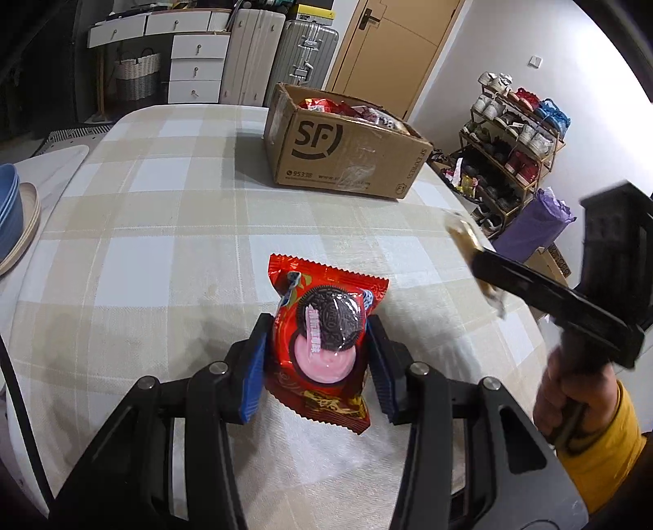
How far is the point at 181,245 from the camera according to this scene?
0.227 m

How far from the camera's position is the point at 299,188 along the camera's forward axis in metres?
0.339

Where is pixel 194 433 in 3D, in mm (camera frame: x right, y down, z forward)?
(-32, 45, 46)

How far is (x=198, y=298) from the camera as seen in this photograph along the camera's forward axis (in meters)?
0.200

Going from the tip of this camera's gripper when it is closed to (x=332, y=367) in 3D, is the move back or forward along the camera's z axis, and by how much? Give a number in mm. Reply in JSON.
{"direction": "back", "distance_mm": 36}

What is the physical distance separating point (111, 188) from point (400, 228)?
16.26 inches

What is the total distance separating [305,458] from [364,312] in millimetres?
133

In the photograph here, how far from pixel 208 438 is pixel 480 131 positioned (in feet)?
6.959

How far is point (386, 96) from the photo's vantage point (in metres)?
2.215

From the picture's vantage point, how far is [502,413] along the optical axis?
5.0 cm

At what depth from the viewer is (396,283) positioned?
28.1 centimetres

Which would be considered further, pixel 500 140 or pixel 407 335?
pixel 500 140

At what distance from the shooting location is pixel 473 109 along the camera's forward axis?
136.7 centimetres

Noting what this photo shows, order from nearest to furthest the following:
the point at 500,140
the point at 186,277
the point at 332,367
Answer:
the point at 332,367 → the point at 186,277 → the point at 500,140

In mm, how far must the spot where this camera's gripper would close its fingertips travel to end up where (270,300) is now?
100

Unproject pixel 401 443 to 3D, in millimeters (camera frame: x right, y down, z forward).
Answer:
(71, 161, 163)

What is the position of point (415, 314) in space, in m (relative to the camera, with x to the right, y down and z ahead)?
(0.106, 0.063, 0.259)

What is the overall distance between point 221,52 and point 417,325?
1741 mm

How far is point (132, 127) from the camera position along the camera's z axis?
13.29 inches

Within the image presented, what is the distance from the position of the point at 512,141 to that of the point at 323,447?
1.994m

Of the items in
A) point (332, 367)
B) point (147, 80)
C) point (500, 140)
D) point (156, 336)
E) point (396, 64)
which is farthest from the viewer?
point (396, 64)

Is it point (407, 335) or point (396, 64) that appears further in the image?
point (396, 64)

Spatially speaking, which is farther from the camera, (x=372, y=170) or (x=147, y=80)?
(x=147, y=80)

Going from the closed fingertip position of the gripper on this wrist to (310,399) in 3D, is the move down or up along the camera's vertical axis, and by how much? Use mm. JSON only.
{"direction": "down", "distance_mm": 25}

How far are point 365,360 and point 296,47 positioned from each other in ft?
5.753

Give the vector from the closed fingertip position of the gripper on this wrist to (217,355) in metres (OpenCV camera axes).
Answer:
(-0.080, 0.043, 0.044)

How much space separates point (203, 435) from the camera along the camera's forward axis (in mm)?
46
